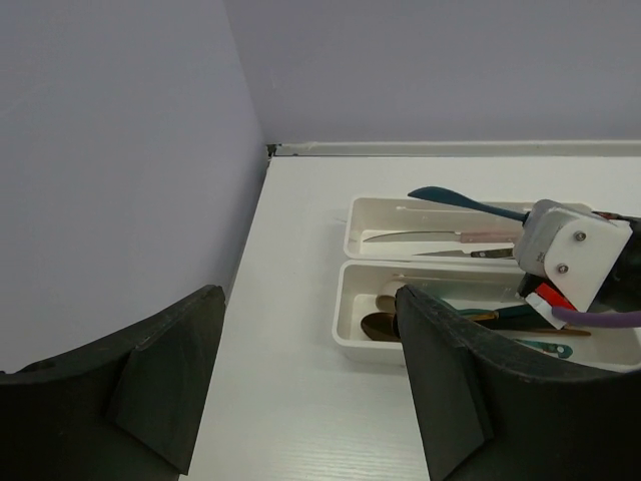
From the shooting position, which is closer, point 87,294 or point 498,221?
point 87,294

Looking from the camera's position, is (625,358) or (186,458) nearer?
(186,458)

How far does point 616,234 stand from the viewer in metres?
0.21

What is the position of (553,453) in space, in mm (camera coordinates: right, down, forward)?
(33, 30, 56)

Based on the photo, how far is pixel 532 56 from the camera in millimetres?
517

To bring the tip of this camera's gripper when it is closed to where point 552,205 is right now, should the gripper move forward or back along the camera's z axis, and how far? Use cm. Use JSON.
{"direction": "forward", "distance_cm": 6.8}

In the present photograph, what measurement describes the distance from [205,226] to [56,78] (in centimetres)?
24.4

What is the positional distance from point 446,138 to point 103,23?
49.5 centimetres

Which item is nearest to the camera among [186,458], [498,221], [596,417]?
[596,417]

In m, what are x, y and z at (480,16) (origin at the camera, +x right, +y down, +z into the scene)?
(0.197, -0.288, 0.486)

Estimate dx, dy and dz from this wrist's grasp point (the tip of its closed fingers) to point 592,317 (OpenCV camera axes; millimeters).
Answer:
(154, 23, 64)

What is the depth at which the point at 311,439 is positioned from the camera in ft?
1.23

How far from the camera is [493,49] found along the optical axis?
20.30 inches

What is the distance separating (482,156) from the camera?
0.60 metres

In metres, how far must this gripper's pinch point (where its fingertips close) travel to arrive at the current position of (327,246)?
0.37

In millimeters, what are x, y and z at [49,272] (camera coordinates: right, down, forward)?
(-188, 18, 267)

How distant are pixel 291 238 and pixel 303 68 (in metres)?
0.25

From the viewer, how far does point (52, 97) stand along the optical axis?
0.862 feet

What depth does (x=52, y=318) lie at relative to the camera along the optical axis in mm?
272

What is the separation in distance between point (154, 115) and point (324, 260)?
9.92 inches

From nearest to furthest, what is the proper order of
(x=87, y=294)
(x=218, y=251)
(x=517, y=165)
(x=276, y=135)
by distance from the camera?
(x=87, y=294), (x=218, y=251), (x=517, y=165), (x=276, y=135)

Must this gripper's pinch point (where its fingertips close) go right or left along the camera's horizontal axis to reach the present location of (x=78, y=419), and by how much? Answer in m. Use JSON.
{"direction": "left", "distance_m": 0.035}

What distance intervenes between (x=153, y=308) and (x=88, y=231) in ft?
0.37

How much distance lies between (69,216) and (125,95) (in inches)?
4.71

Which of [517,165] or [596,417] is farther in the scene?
[517,165]

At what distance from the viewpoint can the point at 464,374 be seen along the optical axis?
0.08 metres

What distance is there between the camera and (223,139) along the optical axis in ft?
1.72
